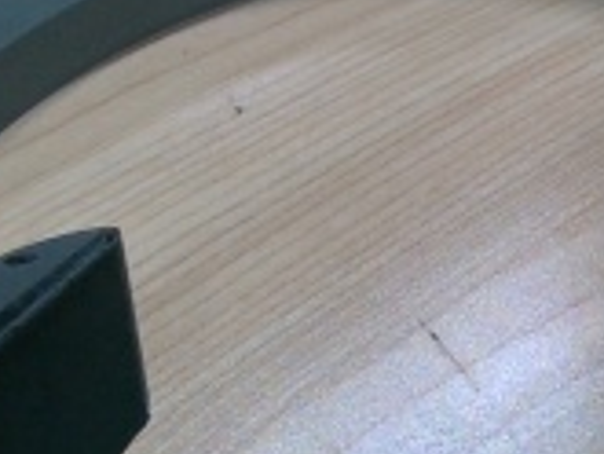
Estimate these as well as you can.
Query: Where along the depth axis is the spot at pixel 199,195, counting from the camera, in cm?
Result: 17.5
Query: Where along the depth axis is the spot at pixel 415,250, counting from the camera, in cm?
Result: 15.9
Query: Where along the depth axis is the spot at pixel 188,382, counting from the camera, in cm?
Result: 15.2
